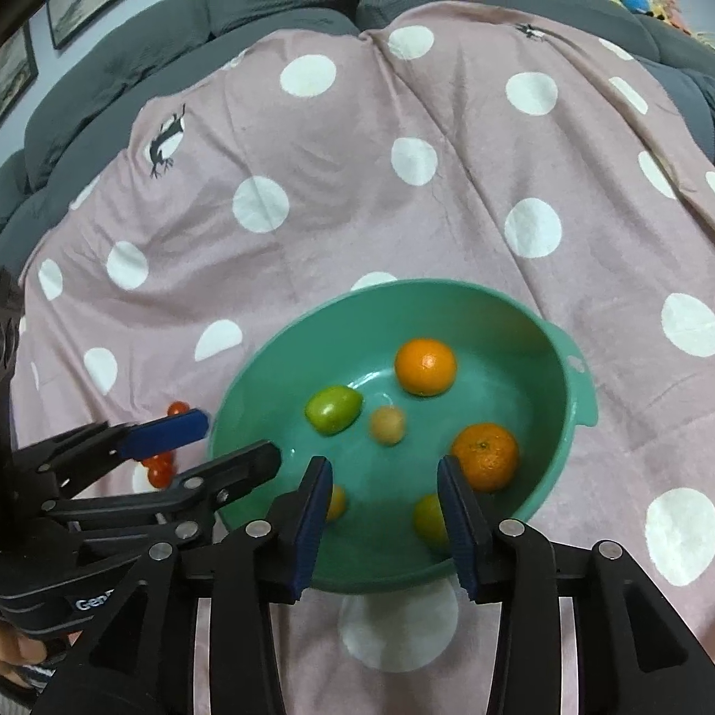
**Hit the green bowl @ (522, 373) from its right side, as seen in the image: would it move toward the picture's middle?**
Yes.

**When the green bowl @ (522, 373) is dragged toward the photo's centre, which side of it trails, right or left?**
Right.

